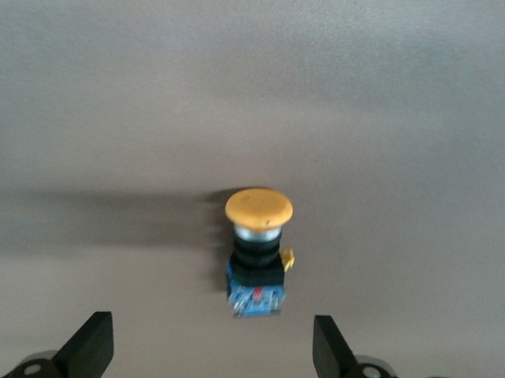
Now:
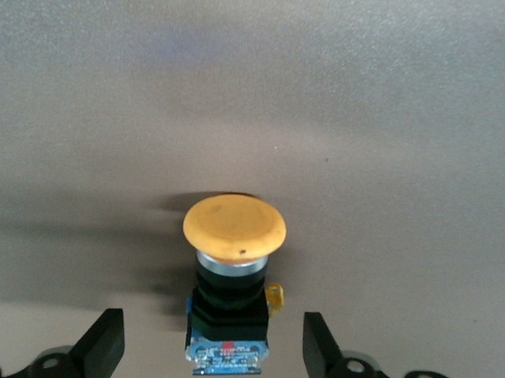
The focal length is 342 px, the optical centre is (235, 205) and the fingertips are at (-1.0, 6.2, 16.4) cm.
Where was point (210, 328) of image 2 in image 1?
[245, 280]
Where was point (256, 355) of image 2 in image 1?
[277, 299]
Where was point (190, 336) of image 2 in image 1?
[231, 287]
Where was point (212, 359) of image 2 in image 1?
[247, 302]
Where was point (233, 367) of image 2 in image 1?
[261, 309]
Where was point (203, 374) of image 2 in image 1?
[239, 317]
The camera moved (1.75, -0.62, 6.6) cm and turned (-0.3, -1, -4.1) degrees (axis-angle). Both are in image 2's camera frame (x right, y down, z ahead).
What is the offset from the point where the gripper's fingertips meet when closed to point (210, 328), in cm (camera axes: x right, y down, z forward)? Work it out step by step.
Match in image 1: (245, 280)
Lens distortion: small
Without the rotation = (245, 280) rotated by (0.3, 1, 4.1) degrees = (246, 279)
Parallax in y = 279 − 328 = -49 px
Pixels from centre = 279 − 205 = 74 px
Depth = (focal length × move down − pixels from centre × move ahead) ÷ parallax = (342 × (-0.62) − 74 × 6.6) ÷ (-49) = (-212.04 − 488.4) ÷ (-49) = -700.44 ÷ (-49) = 14.3 cm
Right of the camera = (x − centre x) × depth ÷ focal length = (210 − 235) × 14.3 ÷ 342 = -1.0 cm
Down from the camera = (y − centre y) × depth ÷ focal length = (328 − 205) × 14.3 ÷ 342 = 5.1 cm
From the fingertips = (right, down, depth) − fingertips = (-1.0, 5.1, 14.3) − (-1.0, 6.2, 16.4) = (0.0, -1.1, -2.1) cm
Between the fingers? maybe
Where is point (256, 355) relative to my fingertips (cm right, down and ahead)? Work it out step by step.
Match in image 1: (277, 299)
Lens distortion: small
Without the rotation = (277, 299) rotated by (0.3, 1, 4.1) degrees = (276, 300)
Parallax in y = 300 − 355 = -55 px
Pixels from centre = 300 − 205 = 95 px
Depth = (focal length × move down − pixels from centre × move ahead) ÷ parallax = (342 × (-0.62) − 95 × 6.6) ÷ (-55) = (-212.04 − 627) ÷ (-55) = -839.04 ÷ (-55) = 15.3 cm
Right of the camera = (x − centre x) × depth ÷ focal length = (256 − 235) × 15.3 ÷ 342 = 0.9 cm
Down from the camera = (y − centre y) × depth ÷ focal length = (355 − 205) × 15.3 ÷ 342 = 6.7 cm
From the fingertips = (right, down, depth) − fingertips = (0.9, 6.7, 15.3) − (-1.0, 6.2, 16.4) = (1.9, 0.5, -1.1) cm
Between the fingers? yes
